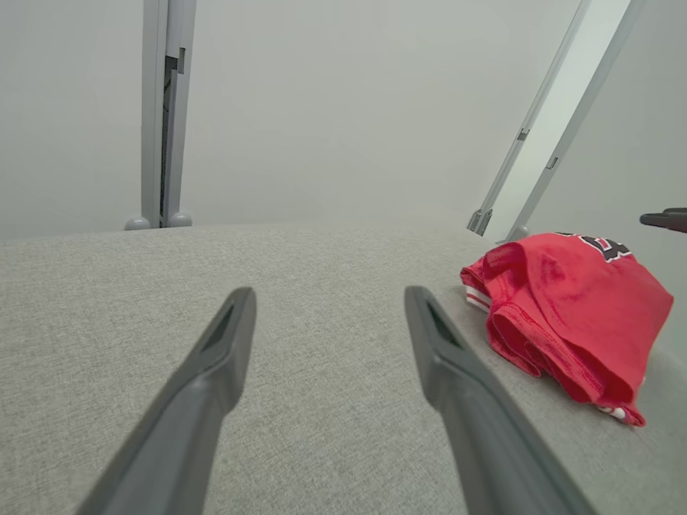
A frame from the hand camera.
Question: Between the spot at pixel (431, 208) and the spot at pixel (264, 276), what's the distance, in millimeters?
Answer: roughly 795 mm

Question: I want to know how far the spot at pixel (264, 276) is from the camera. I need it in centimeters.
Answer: Roughly 31.8 cm.

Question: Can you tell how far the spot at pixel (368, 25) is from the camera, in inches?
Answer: Maybe 25.4 in.

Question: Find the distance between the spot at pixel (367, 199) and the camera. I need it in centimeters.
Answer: Maybe 88.6 cm.

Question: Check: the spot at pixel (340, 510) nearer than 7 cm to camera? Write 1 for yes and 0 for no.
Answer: 0

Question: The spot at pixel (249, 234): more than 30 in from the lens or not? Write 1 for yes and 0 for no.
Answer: 0

